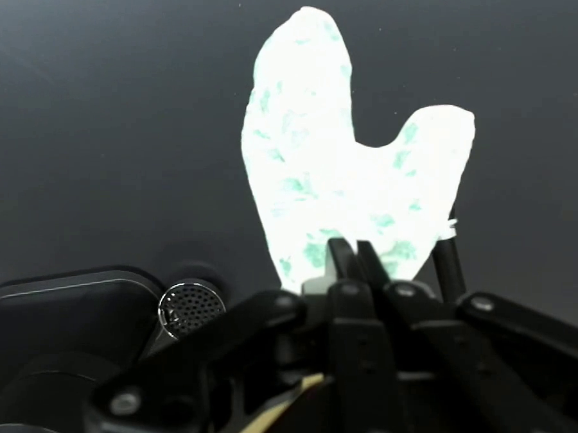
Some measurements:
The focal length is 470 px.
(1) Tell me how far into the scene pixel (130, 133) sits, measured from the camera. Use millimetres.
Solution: 565
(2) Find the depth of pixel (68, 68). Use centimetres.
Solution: 54.0
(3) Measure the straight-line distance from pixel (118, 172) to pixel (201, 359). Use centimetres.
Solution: 52.9
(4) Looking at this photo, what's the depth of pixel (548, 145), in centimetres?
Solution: 57.5
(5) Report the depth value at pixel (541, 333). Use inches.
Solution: 4.4
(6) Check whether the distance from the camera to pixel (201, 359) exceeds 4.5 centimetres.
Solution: yes
